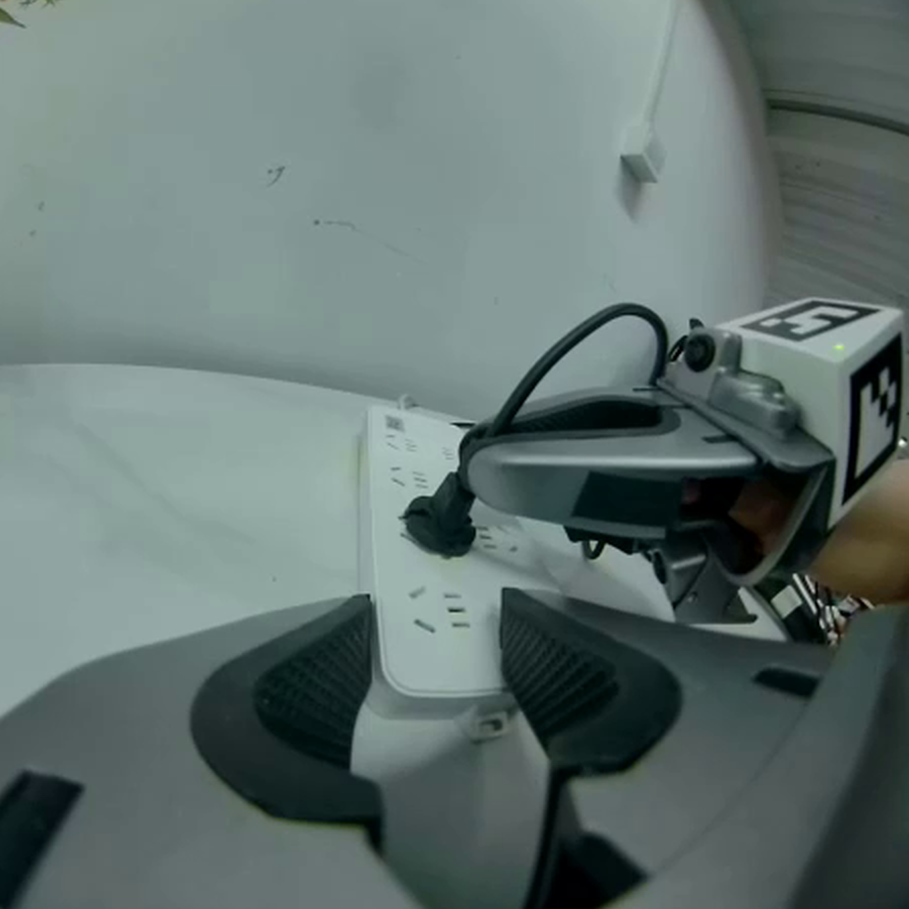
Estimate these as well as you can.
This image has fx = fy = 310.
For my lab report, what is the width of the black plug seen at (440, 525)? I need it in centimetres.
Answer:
2.8 cm.
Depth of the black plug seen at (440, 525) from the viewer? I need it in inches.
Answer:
4.7 in.
